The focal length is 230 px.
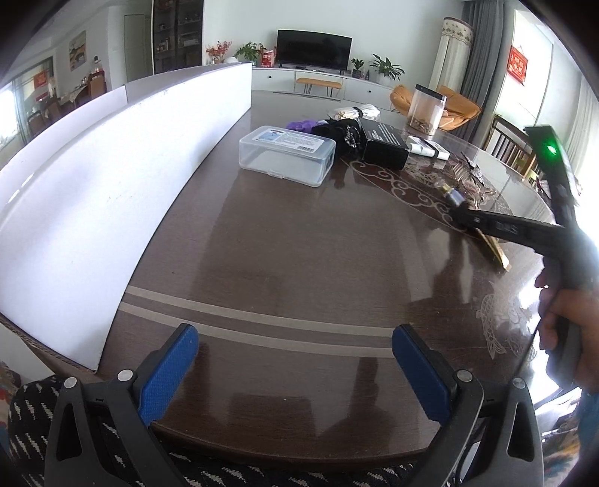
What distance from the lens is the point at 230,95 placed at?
265 millimetres

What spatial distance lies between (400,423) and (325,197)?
0.635ft

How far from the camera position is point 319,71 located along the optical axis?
6.787 feet

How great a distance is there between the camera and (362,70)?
2029mm

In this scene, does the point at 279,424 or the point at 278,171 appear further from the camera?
the point at 278,171

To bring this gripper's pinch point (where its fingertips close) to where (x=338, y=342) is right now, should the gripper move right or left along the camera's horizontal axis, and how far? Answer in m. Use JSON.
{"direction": "right", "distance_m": 0.027}

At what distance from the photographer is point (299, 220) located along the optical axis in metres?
0.187

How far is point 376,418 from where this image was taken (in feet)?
0.325

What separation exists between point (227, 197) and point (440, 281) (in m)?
0.200

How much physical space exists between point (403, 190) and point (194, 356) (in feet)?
0.855

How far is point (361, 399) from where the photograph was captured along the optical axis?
4.18 inches

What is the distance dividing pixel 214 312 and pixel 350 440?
0.108m

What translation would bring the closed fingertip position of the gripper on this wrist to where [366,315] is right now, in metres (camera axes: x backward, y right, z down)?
(-0.009, 0.047, 0.000)

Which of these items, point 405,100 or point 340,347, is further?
point 405,100

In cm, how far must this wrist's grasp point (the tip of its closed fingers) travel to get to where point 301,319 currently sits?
0.7

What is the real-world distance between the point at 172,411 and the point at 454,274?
9.06 inches

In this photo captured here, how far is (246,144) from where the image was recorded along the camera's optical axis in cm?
20.5

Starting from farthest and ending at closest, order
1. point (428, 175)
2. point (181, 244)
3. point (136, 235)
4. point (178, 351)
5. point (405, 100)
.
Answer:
1. point (405, 100)
2. point (428, 175)
3. point (181, 244)
4. point (136, 235)
5. point (178, 351)

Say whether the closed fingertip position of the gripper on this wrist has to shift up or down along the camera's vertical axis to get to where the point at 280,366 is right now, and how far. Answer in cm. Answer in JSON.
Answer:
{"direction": "down", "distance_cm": 2.3}

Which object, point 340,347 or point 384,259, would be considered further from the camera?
point 384,259

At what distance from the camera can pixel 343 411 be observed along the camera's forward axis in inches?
4.02

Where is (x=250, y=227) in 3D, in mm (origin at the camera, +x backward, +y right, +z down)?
(-178, -34, -26)

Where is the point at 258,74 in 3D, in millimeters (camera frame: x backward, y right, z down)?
(-2118, -423, -2271)

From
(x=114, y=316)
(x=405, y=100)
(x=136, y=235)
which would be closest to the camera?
(x=114, y=316)

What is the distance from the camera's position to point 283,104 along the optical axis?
0.430 metres

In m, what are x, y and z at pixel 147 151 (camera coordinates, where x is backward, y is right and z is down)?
(-0.129, -0.106, -0.079)

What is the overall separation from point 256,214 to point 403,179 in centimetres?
19.4
